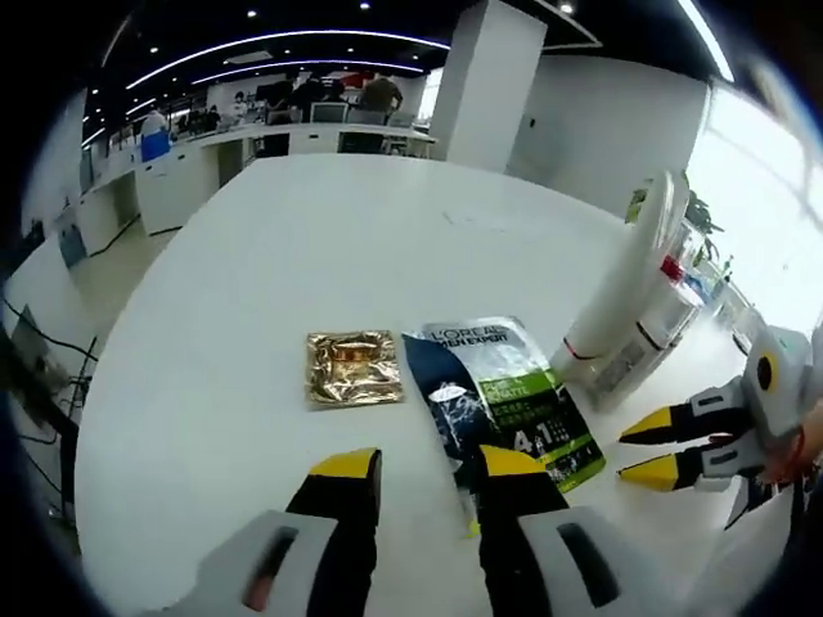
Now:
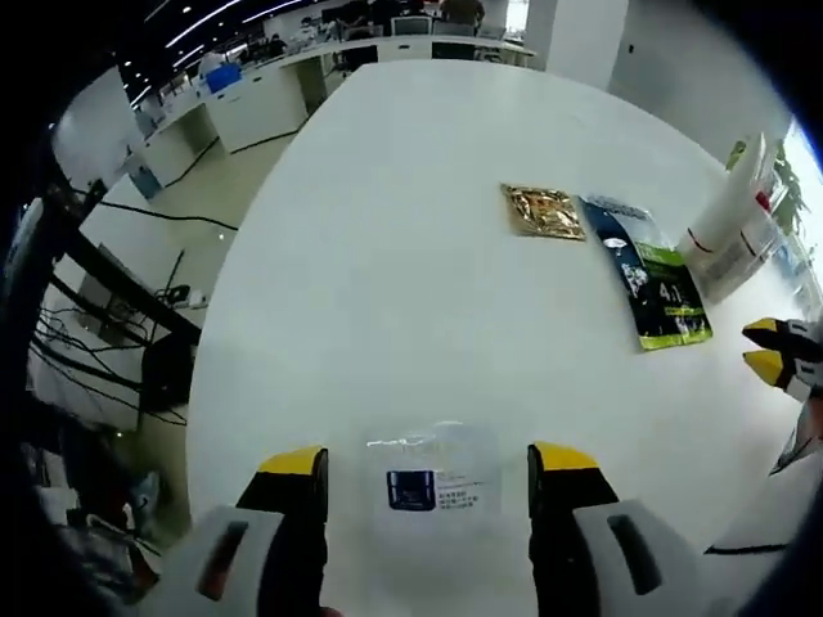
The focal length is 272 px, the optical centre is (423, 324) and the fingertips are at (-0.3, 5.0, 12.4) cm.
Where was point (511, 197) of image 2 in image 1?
[314, 353]
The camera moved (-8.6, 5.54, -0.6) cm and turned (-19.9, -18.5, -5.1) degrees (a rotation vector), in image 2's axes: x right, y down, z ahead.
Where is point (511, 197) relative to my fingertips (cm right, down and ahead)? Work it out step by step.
Match in image 1: (314, 353)
Lens distortion: too large to triangulate
Depth ~ 19.9 cm
Right of the camera ~ 7.2 cm
Down from the camera ~ -10.5 cm
Offset = (right, down, depth) - fingertips = (7.2, -10.5, 19.9) - (-0.3, 5.0, 12.4) = (7.5, -15.5, 7.5) cm
Between the fingers? no
